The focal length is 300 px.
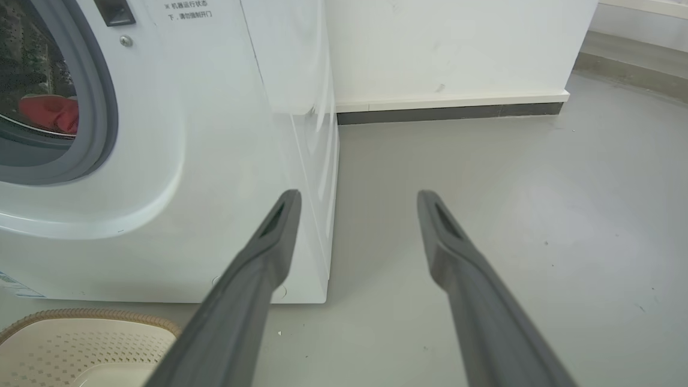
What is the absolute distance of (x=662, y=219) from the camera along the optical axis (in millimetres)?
582

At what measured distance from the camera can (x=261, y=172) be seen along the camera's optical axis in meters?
0.29

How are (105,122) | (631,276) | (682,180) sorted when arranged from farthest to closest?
(682,180) → (631,276) → (105,122)

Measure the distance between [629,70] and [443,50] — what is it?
0.76 metres

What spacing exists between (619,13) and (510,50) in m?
0.80

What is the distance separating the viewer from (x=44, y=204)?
0.38m

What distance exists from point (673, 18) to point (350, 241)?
1.44 meters

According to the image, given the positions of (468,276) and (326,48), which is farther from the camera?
(326,48)

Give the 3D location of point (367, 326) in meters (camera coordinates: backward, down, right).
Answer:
(-0.507, 0.223, 0.041)

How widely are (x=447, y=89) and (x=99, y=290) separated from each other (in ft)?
2.99

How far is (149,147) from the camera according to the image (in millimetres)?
304

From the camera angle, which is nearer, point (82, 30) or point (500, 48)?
point (82, 30)

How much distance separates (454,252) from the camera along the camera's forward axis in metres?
0.08

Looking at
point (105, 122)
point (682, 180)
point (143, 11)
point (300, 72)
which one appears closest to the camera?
point (143, 11)

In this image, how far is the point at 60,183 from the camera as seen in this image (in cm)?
35.1

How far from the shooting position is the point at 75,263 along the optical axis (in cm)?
44.4

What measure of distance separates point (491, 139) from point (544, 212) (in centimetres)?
26.9

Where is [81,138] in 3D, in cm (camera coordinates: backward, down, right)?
(-29.4, -5.4, -26.1)

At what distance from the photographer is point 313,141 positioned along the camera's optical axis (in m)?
0.43

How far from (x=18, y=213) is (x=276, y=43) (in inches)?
16.89

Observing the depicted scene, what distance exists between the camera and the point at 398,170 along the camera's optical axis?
766mm

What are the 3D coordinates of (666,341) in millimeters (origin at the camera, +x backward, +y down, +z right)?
(-430, 234, 504)

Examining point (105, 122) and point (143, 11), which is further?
point (105, 122)
